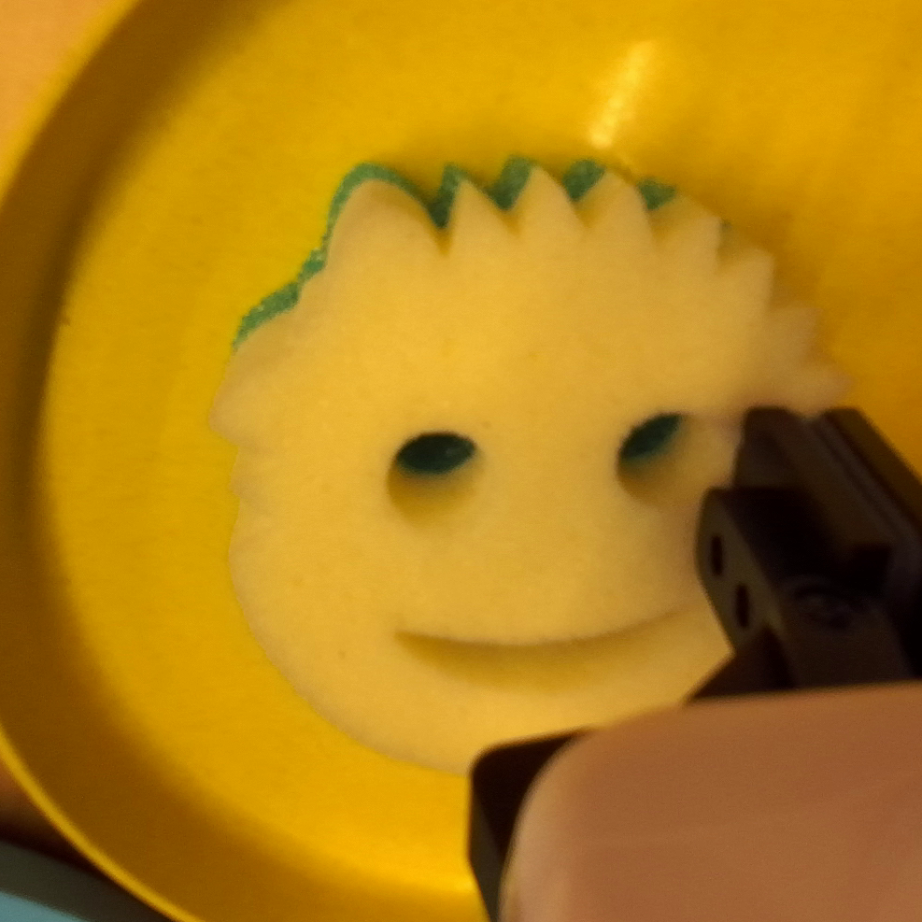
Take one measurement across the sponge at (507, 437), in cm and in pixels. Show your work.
Actual size ≈ 10.1 cm
Opposite edges: (377, 751), (618, 173)
Apparent size = √((618 − 377)² + (751 − 173)²) = 626 px
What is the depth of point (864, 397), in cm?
19.6
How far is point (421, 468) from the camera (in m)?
0.163
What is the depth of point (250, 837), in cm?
22.6
